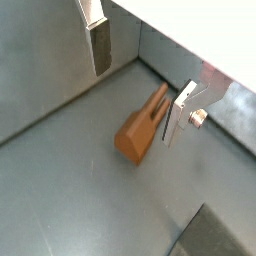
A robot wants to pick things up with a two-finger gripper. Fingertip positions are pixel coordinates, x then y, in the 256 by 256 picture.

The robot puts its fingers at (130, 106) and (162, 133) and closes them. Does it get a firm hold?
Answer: Yes

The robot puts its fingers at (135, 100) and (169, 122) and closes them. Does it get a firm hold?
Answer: Yes

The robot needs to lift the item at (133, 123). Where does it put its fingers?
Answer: [[129, 113], [156, 127]]

